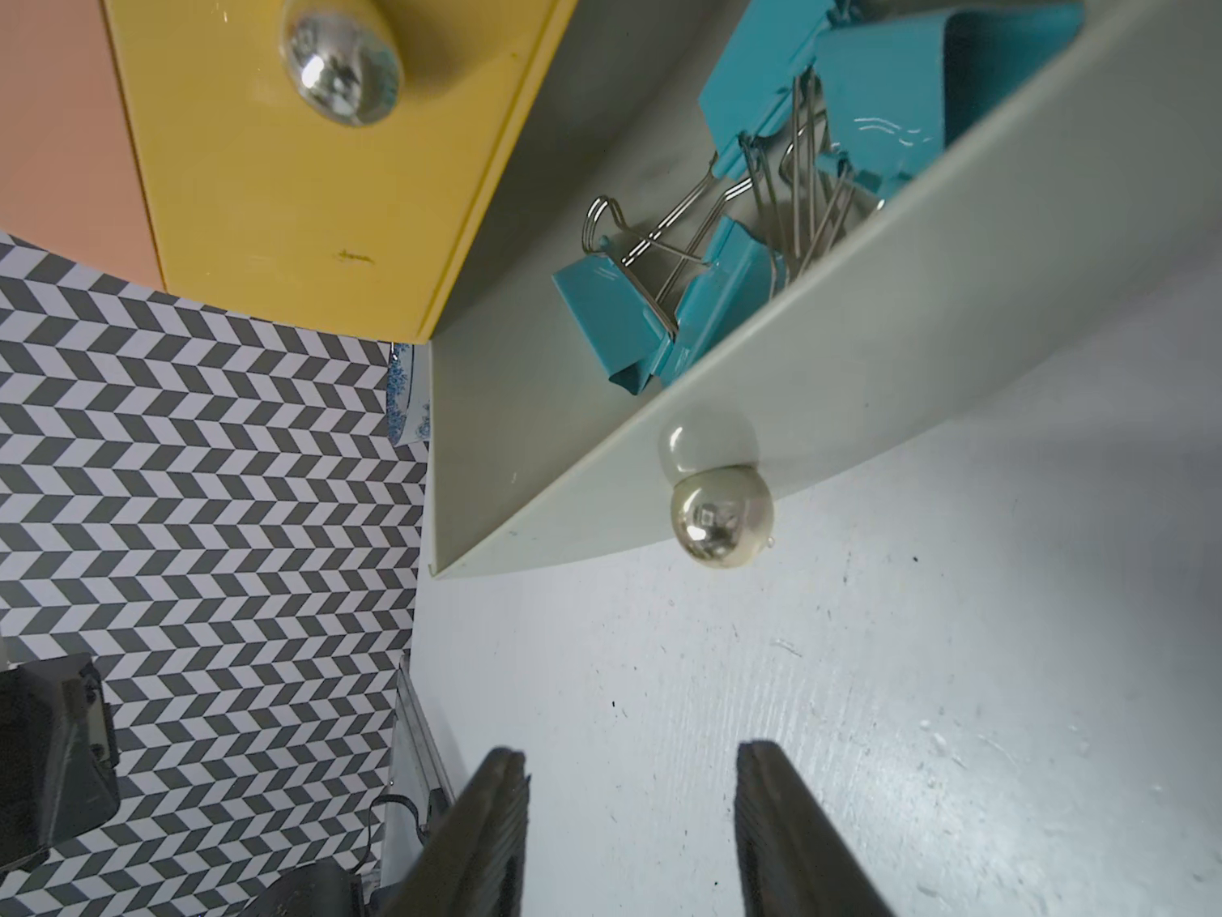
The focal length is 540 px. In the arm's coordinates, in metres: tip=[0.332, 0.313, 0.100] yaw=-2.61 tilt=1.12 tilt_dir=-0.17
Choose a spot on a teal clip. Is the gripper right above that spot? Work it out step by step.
Teal clip: at (914, 78)
Spot straight below the gripper: (877, 698)
Error right in the image ≈ 0.046 m
Error up in the image ≈ 0.103 m
Image right, in the arm's axes = (cos(yaw), sin(yaw)) = (cos(-2.61), sin(-2.61)) = (-0.862, -0.507)
Image up, in the arm's axes = (-sin(yaw), cos(yaw)) = (0.507, -0.862)
Move = error right × image right + error up × image up = 0.046 × (-0.862, -0.507) + 0.103 × (0.507, -0.862) = (0.013, -0.112) m
Goal = tip + move = (0.332, 0.313) + (0.013, -0.112) = (0.345, 0.201) m
Length of the move = √(0.013² + (-0.112)²) = 0.113 m
Lined up (within 0.02 m)? 0.113 ≥ 0.02, so no
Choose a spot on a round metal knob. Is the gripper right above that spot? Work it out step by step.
Round metal knob: at (337, 37)
Spot straight below the gripper: (877, 698)
Error right in the image ≈ -0.010 m
Error up in the image ≈ 0.115 m
Image right, in the arm's axes = (cos(yaw), sin(yaw)) = (cos(-2.61), sin(-2.61)) = (-0.862, -0.507)
Image up, in the arm's axes = (-sin(yaw), cos(yaw)) = (0.507, -0.862)
Move = error right × image right + error up × image up = -0.010 × (-0.862, -0.507) + 0.115 × (0.507, -0.862) = (0.067, -0.094) m
Goal = tip + move = (0.332, 0.313) + (0.067, -0.094) = (0.399, 0.219) m
Length of the move = √(0.067² + (-0.094)²) = 0.115 m
Lined up (within 0.02 m)? 0.115 ≥ 0.02, so no
